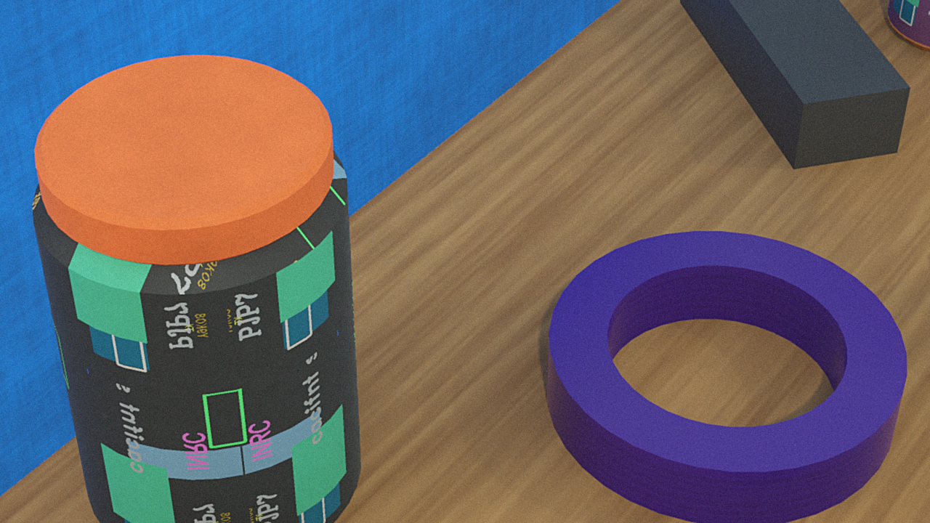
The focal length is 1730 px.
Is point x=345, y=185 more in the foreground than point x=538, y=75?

Yes

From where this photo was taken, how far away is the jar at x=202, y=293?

43.3 centimetres

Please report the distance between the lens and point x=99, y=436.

47.9 centimetres

